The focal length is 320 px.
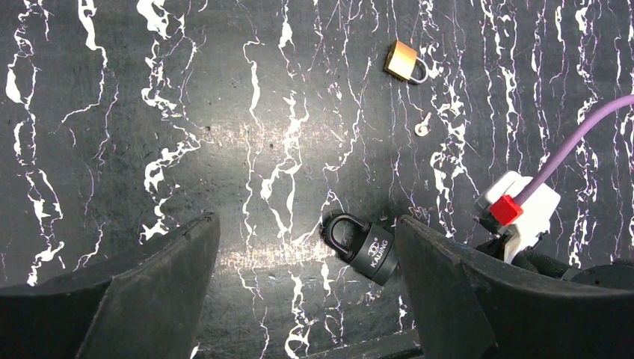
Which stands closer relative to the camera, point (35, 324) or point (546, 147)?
point (35, 324)

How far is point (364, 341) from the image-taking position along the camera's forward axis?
0.37 meters

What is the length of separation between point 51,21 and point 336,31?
0.861ft

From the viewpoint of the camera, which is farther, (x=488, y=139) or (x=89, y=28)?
(x=488, y=139)

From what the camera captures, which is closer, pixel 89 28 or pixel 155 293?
pixel 155 293

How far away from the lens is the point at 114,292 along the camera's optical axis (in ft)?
0.23

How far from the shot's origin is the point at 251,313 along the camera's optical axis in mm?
327

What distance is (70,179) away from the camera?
27.4 centimetres

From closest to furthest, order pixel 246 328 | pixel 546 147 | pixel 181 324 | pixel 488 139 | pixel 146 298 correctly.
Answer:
pixel 146 298 < pixel 181 324 < pixel 246 328 < pixel 488 139 < pixel 546 147

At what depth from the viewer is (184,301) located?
0.11m

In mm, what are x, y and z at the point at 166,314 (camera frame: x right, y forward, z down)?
(-44, 97, 40)

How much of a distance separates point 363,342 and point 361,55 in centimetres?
32.9

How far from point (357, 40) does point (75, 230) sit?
1.111 feet

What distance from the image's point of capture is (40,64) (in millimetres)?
266

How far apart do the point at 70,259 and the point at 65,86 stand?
14.8cm

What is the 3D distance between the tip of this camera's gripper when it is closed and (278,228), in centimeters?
19.2

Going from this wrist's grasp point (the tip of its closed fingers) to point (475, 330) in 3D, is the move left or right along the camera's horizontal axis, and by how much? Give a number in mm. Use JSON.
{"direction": "right", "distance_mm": 43}

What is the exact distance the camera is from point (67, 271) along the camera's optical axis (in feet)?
0.90

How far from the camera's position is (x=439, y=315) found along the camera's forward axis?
0.326 ft

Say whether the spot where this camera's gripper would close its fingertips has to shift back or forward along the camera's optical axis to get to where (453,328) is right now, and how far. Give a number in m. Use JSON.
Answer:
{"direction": "back", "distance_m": 0.059}

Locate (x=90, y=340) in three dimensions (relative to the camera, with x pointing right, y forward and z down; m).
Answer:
(-0.044, 0.064, 0.032)

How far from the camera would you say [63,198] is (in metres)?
0.27

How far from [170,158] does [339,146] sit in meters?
0.17

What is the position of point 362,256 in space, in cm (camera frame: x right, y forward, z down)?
(5.5, 34.1, 7.8)

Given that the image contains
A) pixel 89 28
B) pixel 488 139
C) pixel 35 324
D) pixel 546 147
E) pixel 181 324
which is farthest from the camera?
pixel 546 147

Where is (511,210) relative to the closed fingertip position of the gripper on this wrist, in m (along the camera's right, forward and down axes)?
(0.150, 0.088, 0.003)

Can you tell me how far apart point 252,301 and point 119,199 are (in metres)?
0.16
